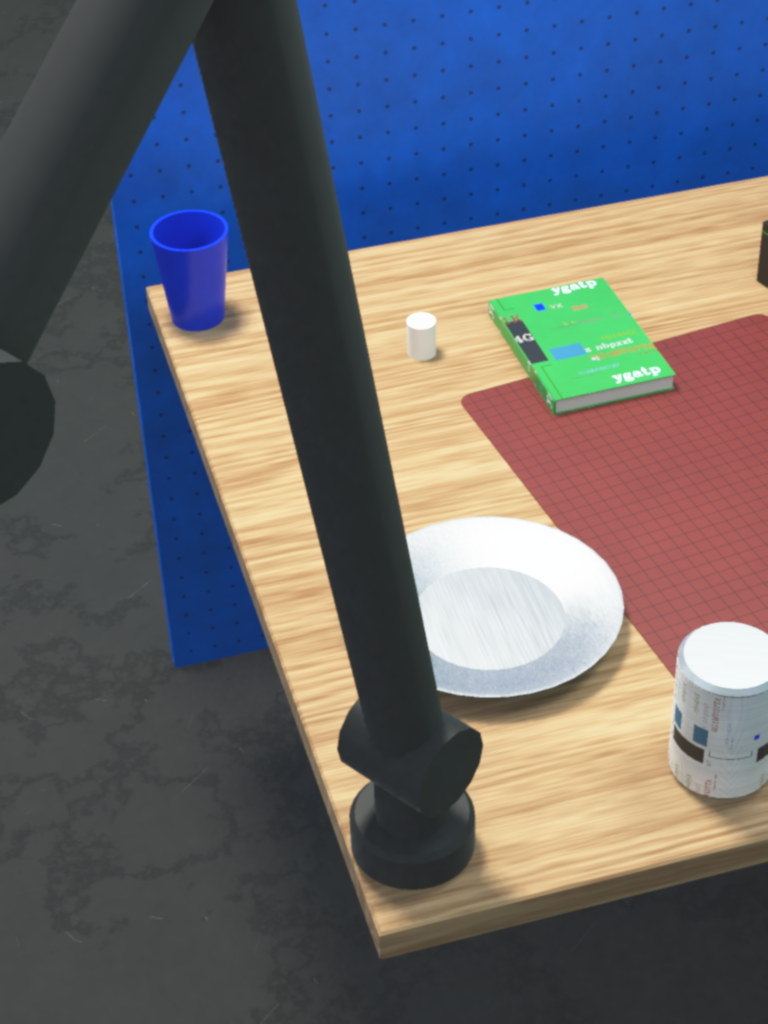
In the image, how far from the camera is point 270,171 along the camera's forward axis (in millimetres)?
931

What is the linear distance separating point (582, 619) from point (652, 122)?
0.781m

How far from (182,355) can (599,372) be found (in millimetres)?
391

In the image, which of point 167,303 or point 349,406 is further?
point 167,303

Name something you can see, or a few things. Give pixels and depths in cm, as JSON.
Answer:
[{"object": "can", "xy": [721, 711], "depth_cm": 133.7}, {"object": "cup", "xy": [192, 266], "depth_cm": 181.5}]

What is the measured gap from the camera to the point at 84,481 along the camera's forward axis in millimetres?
2695

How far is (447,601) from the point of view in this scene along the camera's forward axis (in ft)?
5.114

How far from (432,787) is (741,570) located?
0.419 metres

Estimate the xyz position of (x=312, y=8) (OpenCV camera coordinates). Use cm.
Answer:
(-7.0, -49.3, 191.8)

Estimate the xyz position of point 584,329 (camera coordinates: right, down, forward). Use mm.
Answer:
(187, -170, 1825)

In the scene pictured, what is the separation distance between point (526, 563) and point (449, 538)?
6.7cm

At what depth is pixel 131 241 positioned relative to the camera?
2.021m

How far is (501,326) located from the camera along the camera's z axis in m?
1.846

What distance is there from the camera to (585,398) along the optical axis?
1753 mm

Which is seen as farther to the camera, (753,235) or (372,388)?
(753,235)

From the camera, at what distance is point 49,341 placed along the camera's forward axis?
9.710ft

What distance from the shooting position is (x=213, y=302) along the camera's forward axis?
185.5 centimetres

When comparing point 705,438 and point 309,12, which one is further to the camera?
point 309,12
